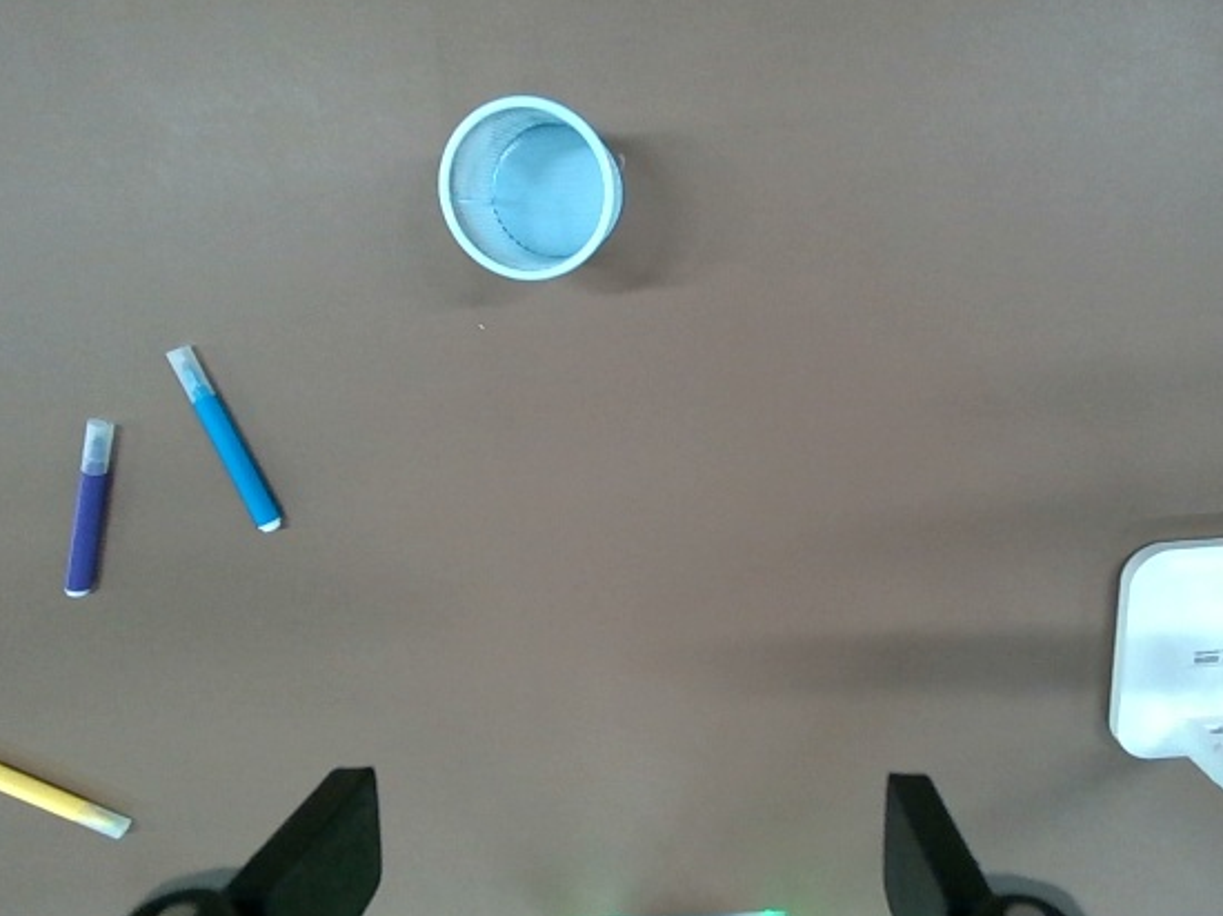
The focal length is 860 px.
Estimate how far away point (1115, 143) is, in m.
0.519
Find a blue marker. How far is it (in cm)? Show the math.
Position in the image: (192, 376)
Opposite edges: (178, 349), (273, 530)
Size in pixels = √((273 − 178)² + (530 − 349)²) = 204 px
True size ≈ 13.3 cm
Distance = focal length × true size / size in pixels = 860 × 13.3 / 204 = 56.1 cm
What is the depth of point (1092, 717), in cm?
63.7
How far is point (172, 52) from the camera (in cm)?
50.7
